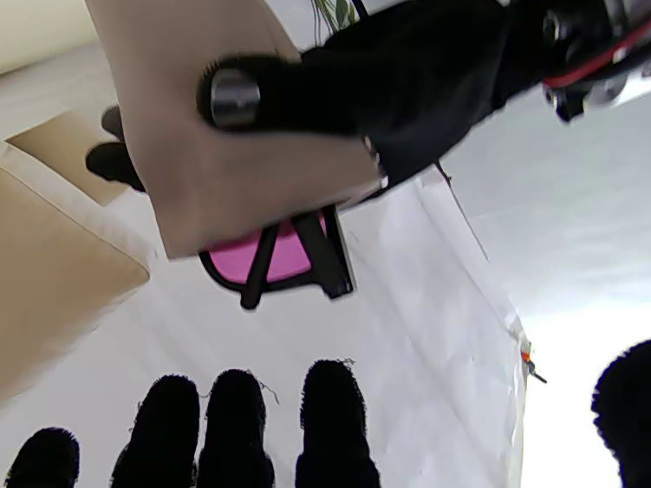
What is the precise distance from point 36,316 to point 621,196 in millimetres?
1222

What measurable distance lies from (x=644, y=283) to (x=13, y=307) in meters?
1.37

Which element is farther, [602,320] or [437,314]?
[602,320]

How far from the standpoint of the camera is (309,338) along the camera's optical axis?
24.92 inches

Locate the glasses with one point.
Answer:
[278, 260]

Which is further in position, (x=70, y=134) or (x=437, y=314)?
(x=437, y=314)

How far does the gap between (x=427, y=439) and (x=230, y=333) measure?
415mm

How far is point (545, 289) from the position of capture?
53.09 inches

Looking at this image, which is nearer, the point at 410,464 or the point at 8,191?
the point at 8,191

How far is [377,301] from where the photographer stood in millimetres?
795

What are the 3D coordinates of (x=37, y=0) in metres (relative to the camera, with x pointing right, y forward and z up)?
(-0.249, 0.377, 0.214)

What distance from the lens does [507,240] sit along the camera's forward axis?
4.266 feet

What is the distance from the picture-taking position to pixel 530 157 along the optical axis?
118.6cm

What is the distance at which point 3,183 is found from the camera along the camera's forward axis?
421mm

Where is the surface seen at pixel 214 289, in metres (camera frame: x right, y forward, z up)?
(-0.132, 0.548, -0.053)

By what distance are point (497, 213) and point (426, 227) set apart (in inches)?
11.18

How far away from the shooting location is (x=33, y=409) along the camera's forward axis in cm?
37.9

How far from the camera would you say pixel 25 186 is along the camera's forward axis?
0.43 metres
